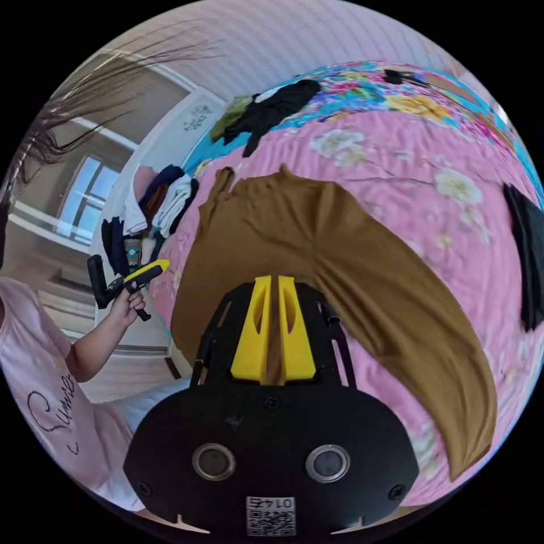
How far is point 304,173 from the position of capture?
29.0 cm

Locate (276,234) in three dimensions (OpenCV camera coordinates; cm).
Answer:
(0.5, -8.1, 29.8)

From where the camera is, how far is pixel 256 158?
0.407m

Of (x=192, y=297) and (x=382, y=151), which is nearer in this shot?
(x=382, y=151)

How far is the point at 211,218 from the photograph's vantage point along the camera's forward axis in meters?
0.442

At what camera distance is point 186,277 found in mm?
460

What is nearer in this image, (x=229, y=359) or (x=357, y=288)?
(x=229, y=359)

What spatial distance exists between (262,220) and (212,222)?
0.191 metres

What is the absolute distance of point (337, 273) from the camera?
21.1cm

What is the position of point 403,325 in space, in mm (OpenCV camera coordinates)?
(157, 58, 148)

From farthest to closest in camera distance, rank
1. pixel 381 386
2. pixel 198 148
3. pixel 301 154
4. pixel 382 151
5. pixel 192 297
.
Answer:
pixel 198 148 → pixel 192 297 → pixel 301 154 → pixel 382 151 → pixel 381 386

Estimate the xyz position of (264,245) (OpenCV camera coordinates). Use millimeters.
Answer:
(-17, -62, 309)

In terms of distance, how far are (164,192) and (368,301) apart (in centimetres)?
82.9

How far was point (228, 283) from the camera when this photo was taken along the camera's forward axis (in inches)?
13.45

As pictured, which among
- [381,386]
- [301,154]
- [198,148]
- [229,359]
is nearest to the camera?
[229,359]

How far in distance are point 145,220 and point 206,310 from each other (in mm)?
599

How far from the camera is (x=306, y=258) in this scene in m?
0.248

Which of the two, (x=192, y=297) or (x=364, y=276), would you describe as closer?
(x=364, y=276)

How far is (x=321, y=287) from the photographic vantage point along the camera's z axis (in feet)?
0.730

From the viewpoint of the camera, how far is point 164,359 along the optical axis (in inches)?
57.41

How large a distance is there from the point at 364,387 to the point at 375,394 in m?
0.019

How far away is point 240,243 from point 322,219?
19.2 centimetres

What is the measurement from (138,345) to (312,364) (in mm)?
2107
